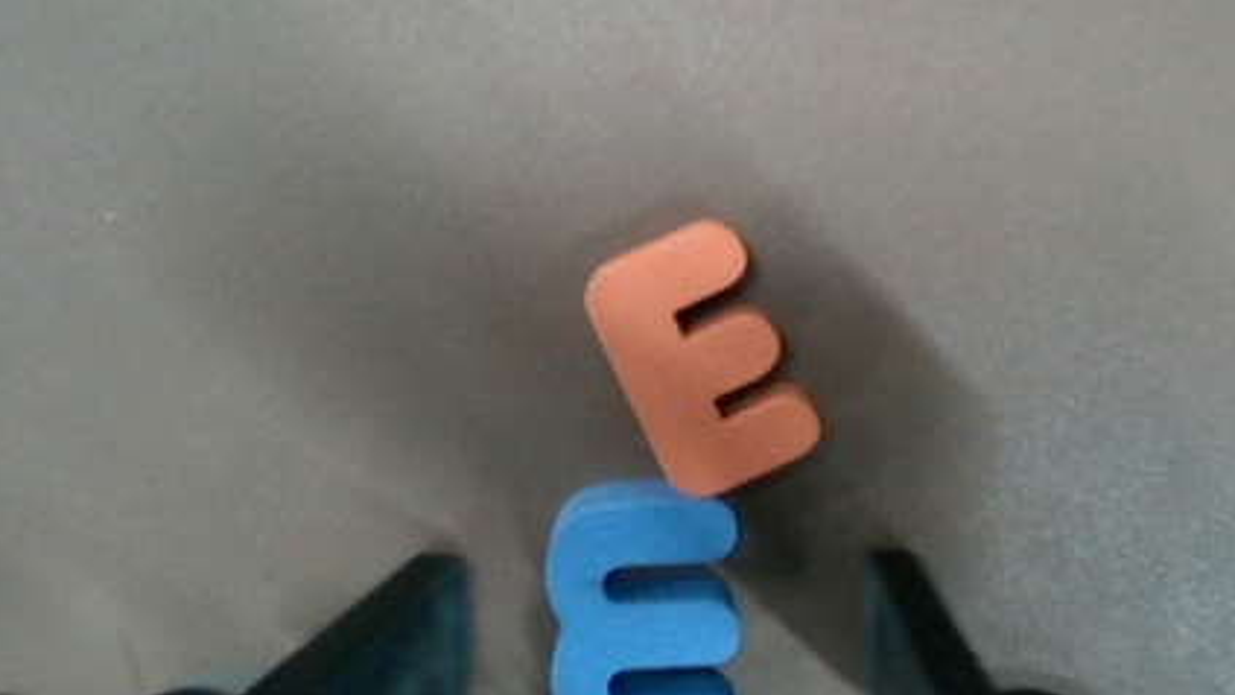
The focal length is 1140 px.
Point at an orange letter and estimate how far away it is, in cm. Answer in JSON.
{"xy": [675, 372], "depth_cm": 13.9}
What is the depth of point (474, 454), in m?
0.147
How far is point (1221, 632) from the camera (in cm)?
15.4
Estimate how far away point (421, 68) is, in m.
0.141
